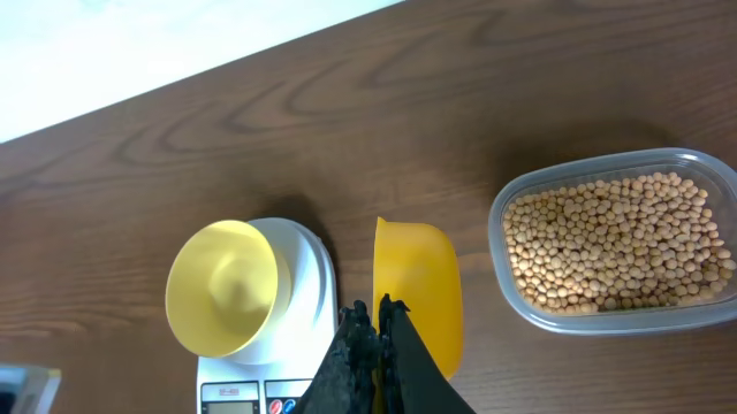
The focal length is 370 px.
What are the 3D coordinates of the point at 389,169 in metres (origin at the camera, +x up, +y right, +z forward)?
(0.038, 0.027, 0.403)

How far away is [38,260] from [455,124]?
612mm

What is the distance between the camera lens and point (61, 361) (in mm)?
466

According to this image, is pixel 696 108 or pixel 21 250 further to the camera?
pixel 21 250

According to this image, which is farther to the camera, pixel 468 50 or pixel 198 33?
pixel 198 33

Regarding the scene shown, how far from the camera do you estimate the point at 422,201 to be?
38.0 centimetres

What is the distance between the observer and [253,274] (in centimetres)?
37.0

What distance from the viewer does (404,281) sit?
12.4 centimetres

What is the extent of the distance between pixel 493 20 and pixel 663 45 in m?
0.165

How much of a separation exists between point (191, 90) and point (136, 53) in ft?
0.265

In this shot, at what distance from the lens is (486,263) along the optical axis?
342 mm

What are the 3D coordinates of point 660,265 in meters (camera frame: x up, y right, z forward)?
(-0.042, 0.208, 0.260)

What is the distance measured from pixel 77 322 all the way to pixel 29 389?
0.352 meters

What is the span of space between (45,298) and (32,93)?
0.310m

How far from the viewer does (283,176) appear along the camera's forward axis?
444mm

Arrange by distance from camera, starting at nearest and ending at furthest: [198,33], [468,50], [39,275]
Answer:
[468,50], [198,33], [39,275]

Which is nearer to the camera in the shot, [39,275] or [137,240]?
[137,240]

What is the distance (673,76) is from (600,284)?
224 mm

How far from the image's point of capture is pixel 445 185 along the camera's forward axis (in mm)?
378

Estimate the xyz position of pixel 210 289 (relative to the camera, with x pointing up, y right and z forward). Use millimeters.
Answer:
(-85, -156, 375)

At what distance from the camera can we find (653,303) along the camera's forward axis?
0.253 metres

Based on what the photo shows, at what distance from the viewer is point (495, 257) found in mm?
275

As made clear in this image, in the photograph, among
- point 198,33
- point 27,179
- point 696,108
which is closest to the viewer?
point 696,108
